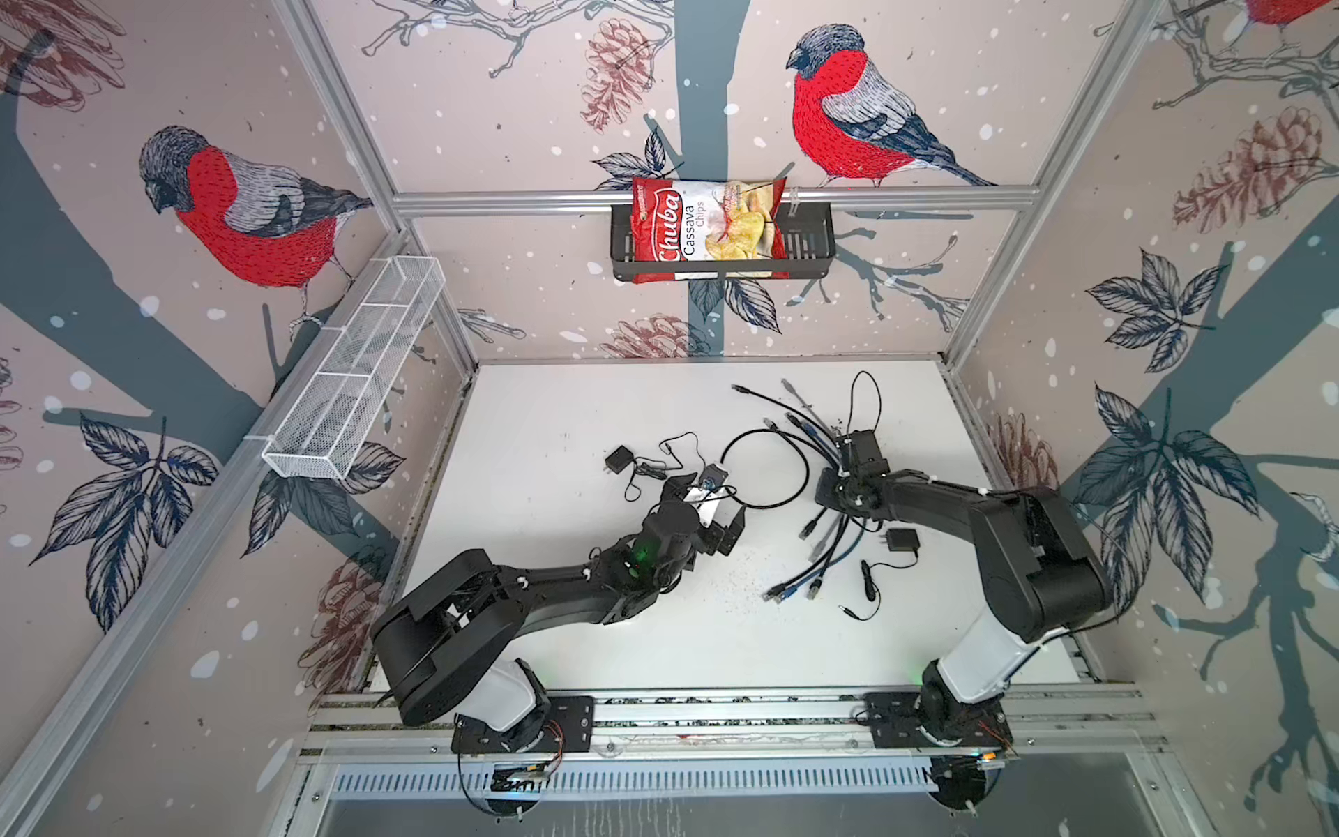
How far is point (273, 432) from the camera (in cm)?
65.3
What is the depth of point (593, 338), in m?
1.256
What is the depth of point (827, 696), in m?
0.780
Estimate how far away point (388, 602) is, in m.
0.914
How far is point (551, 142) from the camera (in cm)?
91.0
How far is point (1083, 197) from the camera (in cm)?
92.3
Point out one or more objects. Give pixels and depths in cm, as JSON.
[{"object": "short black cable with plug", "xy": [871, 589], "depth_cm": 86.5}, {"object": "red cassava chips bag", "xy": [673, 219], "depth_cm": 90.9}, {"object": "black power adapter", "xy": [618, 459], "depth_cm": 104.2}]
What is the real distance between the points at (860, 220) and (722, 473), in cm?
64.6
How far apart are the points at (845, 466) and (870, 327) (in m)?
0.548
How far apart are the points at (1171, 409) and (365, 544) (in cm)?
127.8
